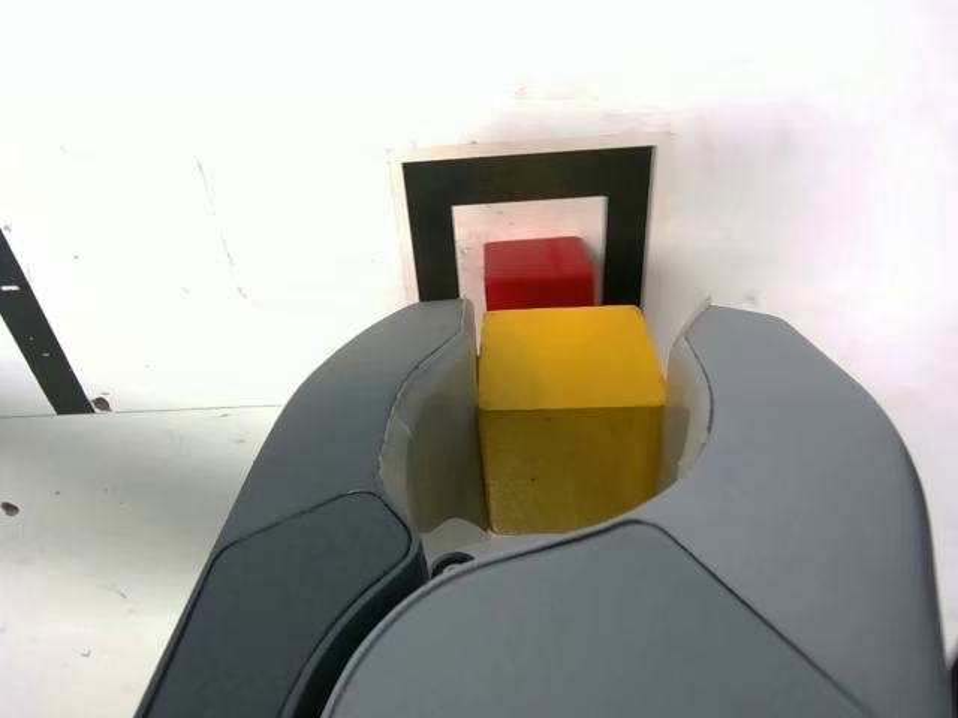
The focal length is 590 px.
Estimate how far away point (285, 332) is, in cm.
26.5
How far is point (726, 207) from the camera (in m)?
0.235
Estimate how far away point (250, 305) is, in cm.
25.8
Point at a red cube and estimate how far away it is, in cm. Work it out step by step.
Position in the image: (539, 274)
Edge pixels: (484, 275), (594, 270)
Size in pixels = sqrt((594 - 484)**2 + (275 - 270)**2) = 110 px
Real size ~ 4.0 cm
Distance = focal length * real size / size in pixels = 590 * 4.0 / 110 = 21.5 cm
